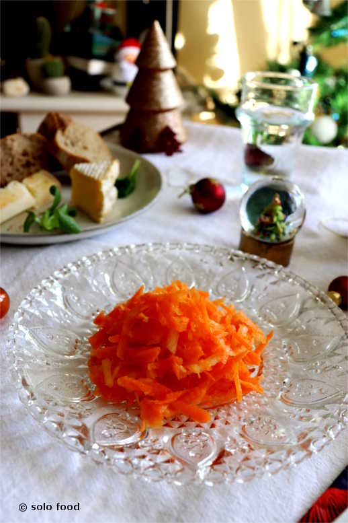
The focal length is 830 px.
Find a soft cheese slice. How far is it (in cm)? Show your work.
Location: (95, 188)
Opposite edges: (92, 219), (97, 163)
Apparent size = √((97 − 92)² + (219 − 163)²) = 56 px
Real size ≈ 4.8 cm
Depth = focal length × real size ÷ apparent size = 830 × 4.8 ÷ 56 = 71.1 cm
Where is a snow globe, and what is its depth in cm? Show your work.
Location: (271, 219)
Opposite edges: (266, 257), (277, 178)
Apparent size = √((277 − 266)² + (257 − 178)²) = 80 px
Real size ≈ 6.2 cm
Depth = focal length × real size ÷ apparent size = 830 × 6.2 ÷ 80 = 64.3 cm
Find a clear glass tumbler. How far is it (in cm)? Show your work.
Location: (273, 122)
Opposite edges: (246, 188), (283, 73)
Apparent size = √((283 − 246)² + (188 − 73)²) = 121 px
Real size ≈ 11.2 cm
Depth = focal length × real size ÷ apparent size = 830 × 11.2 ÷ 121 = 76.8 cm
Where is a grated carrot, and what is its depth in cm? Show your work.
Location: (176, 353)
Opposite edges: (91, 353), (261, 353)
Apparent size = 261 − 91 = 170 px
Real size ≈ 10.7 cm
Depth = focal length × real size ÷ apparent size = 830 × 10.7 ÷ 170 = 52.2 cm
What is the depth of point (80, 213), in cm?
71.5
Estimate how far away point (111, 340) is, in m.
0.530
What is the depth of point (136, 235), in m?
0.702
